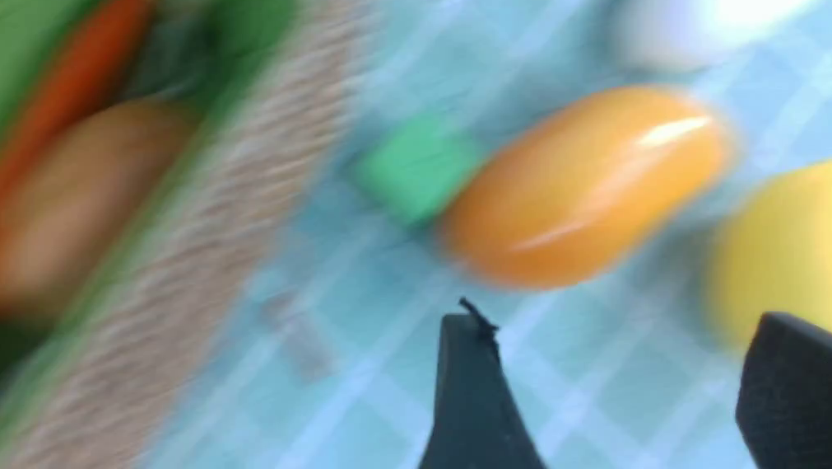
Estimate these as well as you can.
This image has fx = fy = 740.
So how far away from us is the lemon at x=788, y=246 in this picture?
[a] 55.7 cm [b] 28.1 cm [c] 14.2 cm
b
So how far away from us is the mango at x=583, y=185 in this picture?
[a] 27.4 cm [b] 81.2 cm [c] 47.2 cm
a
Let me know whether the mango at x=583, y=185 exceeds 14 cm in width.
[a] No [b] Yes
a
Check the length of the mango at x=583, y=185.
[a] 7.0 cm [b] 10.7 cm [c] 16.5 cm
b
